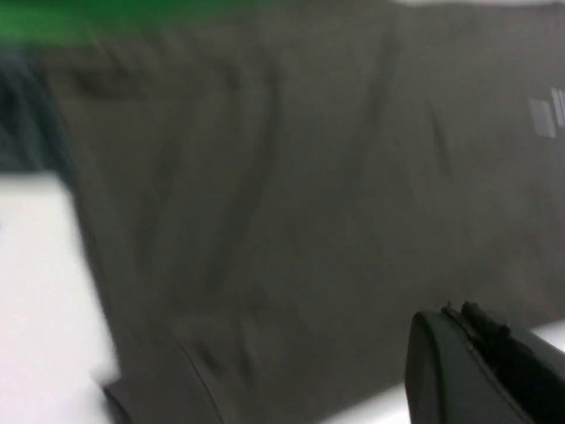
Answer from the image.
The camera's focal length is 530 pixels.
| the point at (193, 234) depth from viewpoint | 0.41 m |
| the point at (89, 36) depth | 0.56 m |
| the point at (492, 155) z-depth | 0.50 m |
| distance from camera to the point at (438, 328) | 0.11 m |
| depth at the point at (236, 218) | 0.42 m |
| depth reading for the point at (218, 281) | 0.39 m |
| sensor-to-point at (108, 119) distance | 0.48 m |
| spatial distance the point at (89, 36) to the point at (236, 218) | 0.29 m |
